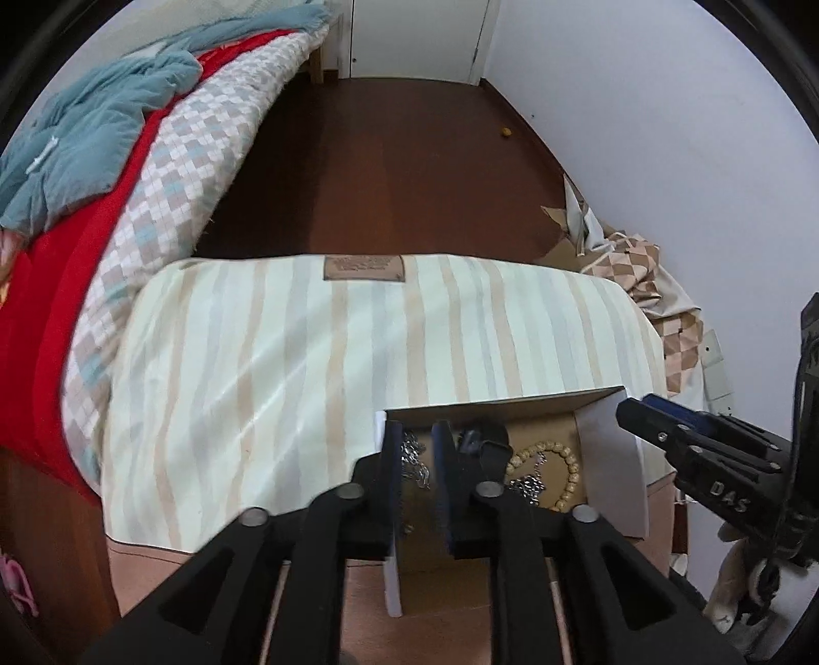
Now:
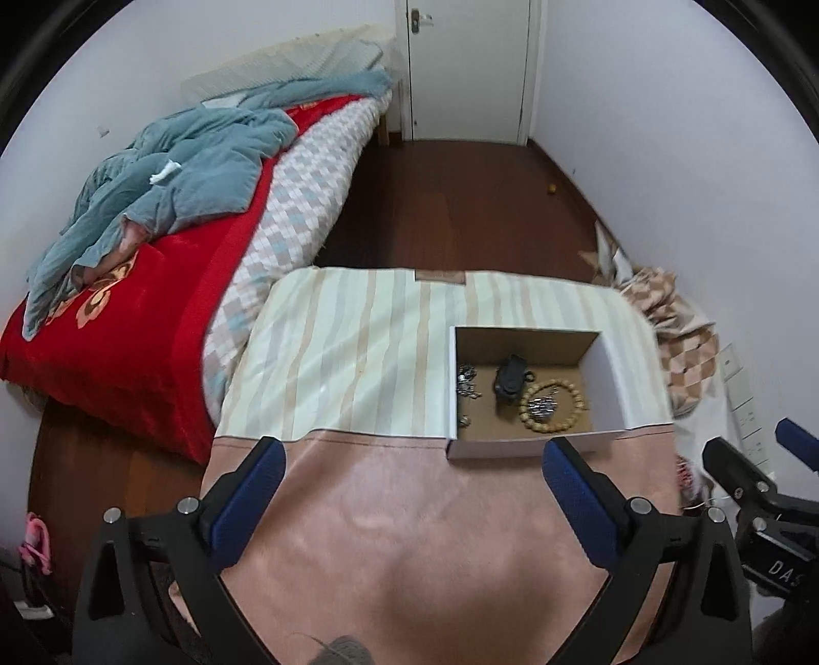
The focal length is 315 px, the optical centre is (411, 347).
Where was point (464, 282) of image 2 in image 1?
[401, 276]
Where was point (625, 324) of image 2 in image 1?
[630, 335]
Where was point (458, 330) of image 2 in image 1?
[396, 412]
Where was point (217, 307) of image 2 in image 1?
[68, 352]
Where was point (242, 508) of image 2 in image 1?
on the gripper
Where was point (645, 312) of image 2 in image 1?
[626, 291]
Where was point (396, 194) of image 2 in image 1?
[326, 136]
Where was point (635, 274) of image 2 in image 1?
[606, 237]
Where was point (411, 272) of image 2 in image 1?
[318, 263]
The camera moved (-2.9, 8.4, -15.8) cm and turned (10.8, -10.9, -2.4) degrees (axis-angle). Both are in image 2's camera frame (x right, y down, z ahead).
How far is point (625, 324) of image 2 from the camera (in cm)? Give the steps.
Match in image 1: (630, 335)
Lens distortion: too large to triangulate
Estimated depth ≈ 38.7 cm
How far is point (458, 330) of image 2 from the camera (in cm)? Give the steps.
Match in image 1: (396, 412)
Lens distortion: small
Without the rotation = (396, 412) rotated by (-10.8, 10.9, 2.4) degrees = (453, 479)
Shift in y = 479 - 330 = 149 px
Pixels from centre = 479 - 347 = 132 px
Depth = (focal length * move down - pixels from centre * move ahead) / shift = (315 * 8.4 - 132 * (-15.8)) / 149 = (2646 - (-2085.6)) / 149 = 4731.6 / 149 = 31.8 cm
